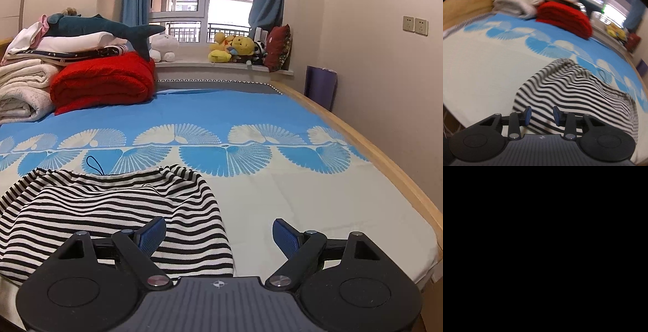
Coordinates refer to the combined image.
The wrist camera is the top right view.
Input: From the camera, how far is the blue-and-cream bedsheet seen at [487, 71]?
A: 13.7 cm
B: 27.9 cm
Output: B
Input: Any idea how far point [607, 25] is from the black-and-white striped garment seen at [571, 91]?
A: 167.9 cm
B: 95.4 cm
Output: A
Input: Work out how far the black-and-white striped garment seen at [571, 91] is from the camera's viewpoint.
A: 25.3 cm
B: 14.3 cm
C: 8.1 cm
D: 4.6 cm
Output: A
